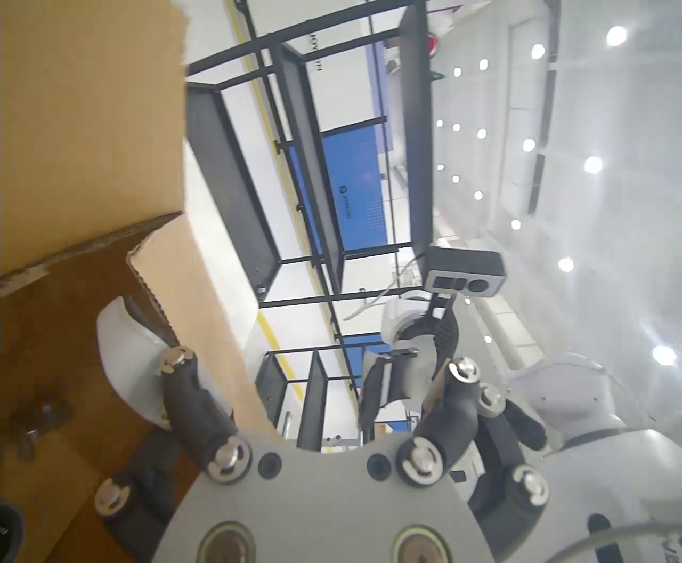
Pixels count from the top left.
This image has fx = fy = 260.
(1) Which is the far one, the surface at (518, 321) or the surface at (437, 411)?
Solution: the surface at (518, 321)
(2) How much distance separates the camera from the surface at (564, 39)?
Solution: about 3.05 m
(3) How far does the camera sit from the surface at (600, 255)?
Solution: about 3.43 m
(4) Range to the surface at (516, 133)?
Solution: about 4.08 m
